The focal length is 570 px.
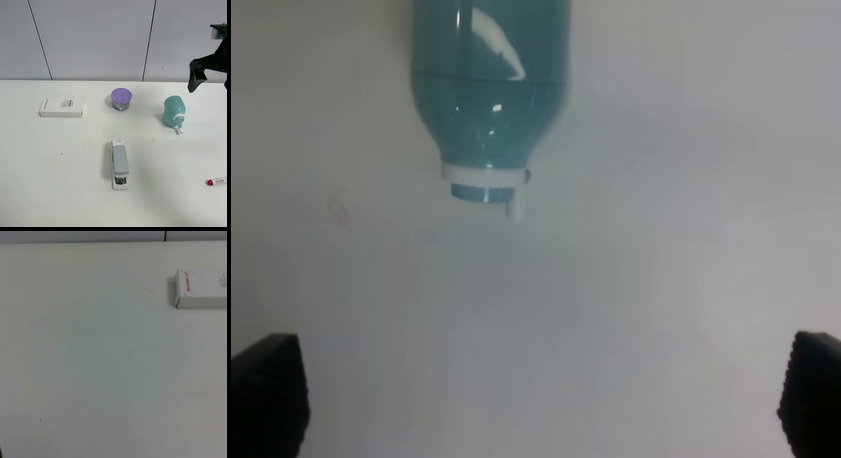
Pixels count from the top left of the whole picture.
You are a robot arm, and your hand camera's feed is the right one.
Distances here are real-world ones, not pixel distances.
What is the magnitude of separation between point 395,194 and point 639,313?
149mm

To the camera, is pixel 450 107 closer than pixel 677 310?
Yes

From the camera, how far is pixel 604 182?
30.5 centimetres

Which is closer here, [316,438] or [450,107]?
[450,107]

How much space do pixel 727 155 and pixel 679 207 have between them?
3.6 centimetres

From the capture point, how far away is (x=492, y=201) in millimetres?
236

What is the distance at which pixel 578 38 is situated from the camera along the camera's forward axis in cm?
29.0

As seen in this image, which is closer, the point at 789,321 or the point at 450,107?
the point at 450,107

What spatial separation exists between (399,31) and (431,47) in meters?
0.098

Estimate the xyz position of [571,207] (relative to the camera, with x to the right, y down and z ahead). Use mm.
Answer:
(20, -13, 308)

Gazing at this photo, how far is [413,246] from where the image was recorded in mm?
318

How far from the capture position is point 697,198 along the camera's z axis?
0.998 ft

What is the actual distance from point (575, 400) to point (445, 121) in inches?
7.52

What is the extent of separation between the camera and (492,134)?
0.711 ft

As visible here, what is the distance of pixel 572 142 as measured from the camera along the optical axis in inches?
11.85

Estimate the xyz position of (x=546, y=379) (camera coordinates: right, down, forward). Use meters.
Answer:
(0.008, 0.085, 0.332)

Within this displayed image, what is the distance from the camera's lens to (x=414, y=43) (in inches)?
8.65
